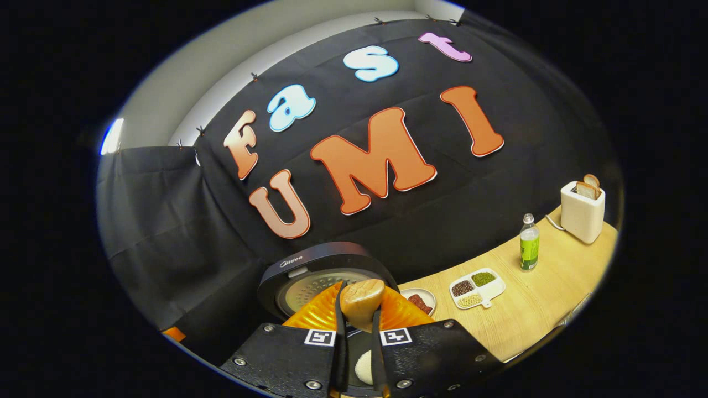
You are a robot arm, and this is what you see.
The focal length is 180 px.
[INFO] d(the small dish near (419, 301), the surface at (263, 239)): 84.1 centimetres
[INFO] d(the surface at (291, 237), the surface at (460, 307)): 77.4 centimetres
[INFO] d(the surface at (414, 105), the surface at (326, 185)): 47.1 centimetres
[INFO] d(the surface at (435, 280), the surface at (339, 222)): 46.4 centimetres
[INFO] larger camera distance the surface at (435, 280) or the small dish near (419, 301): the surface at (435, 280)
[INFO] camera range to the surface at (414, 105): 50.9 centimetres
